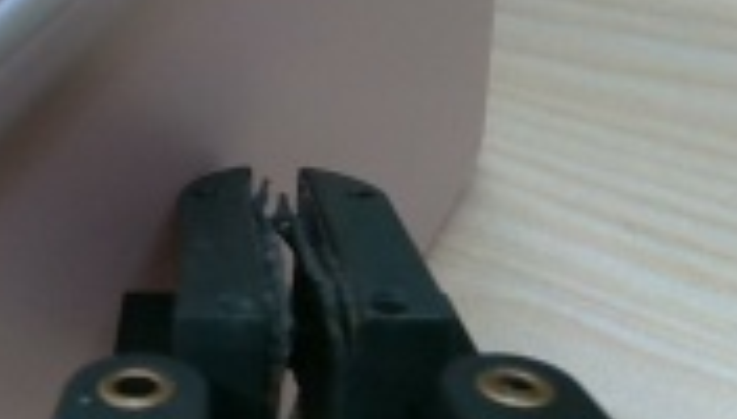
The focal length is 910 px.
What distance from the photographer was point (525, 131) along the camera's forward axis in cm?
23.3

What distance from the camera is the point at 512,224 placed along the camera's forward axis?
214 mm

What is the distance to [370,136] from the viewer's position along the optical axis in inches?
6.15

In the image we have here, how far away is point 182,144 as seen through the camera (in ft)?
0.30

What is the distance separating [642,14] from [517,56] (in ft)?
0.12

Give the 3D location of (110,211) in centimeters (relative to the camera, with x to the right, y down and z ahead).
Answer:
(-2.6, 0.0, 8.8)

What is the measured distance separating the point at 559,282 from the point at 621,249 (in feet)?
0.05

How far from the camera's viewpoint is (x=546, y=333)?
0.20 m

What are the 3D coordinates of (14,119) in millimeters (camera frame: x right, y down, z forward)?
(-30, -8, 72)

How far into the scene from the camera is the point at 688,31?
25.4 cm

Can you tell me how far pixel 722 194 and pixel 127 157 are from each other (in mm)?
164

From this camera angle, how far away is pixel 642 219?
21.3 centimetres

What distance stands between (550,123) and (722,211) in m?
0.04

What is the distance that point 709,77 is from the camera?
0.793ft

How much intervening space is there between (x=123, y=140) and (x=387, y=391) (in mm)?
34

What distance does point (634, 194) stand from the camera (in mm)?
218

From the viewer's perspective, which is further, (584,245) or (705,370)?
(584,245)

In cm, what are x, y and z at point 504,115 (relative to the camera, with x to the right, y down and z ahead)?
(3.2, -2.4, 23.6)

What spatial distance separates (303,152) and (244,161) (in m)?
0.02
